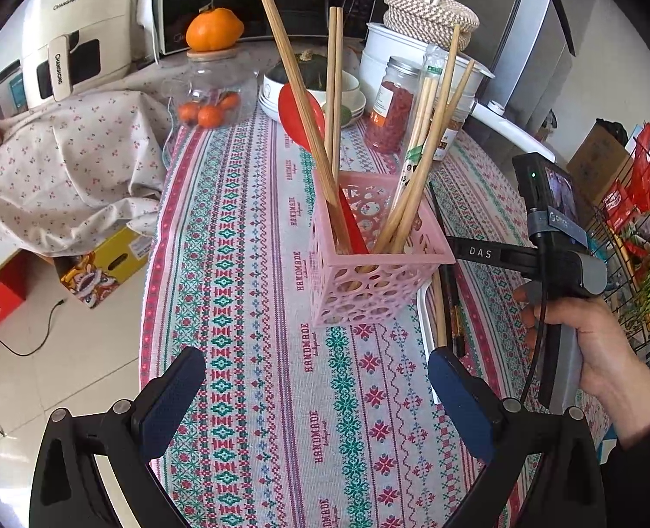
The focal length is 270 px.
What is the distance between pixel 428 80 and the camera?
0.141 meters

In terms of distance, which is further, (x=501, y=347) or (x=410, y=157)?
(x=501, y=347)

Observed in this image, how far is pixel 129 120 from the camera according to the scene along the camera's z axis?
309 mm

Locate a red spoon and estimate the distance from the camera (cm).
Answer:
[291,117], 14.8 cm

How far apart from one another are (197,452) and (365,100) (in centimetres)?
48.8

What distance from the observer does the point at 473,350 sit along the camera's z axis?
0.717ft

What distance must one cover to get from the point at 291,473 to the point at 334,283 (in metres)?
0.138

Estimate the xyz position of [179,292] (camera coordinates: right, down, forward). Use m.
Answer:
(-0.126, 0.024, 0.206)

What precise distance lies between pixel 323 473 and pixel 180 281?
0.197 m

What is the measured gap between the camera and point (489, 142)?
55.7cm

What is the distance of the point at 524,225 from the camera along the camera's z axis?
1.164 ft

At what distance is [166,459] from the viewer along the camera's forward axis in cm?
12.8

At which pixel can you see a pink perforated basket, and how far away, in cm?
(370, 258), 13.3 cm

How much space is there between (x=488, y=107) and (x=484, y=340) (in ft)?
1.390

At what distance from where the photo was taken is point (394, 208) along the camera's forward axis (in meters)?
0.179

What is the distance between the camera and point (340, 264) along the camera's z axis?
12.9 centimetres

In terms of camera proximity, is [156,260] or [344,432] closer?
[344,432]

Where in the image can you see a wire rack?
(639, 249)

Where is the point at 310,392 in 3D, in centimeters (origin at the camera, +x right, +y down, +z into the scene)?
(-1.0, 9.5, 18.1)

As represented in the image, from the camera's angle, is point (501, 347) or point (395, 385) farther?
point (501, 347)
